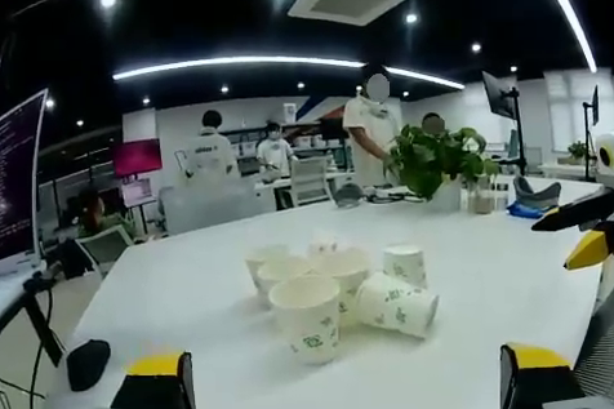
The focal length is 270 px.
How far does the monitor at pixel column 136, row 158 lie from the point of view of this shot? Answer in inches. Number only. 105.6
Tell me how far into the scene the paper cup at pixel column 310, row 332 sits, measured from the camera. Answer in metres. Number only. 0.255
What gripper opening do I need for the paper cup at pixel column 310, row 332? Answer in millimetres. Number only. 63
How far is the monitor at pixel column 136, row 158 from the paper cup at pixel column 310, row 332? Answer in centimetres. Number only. 371.7
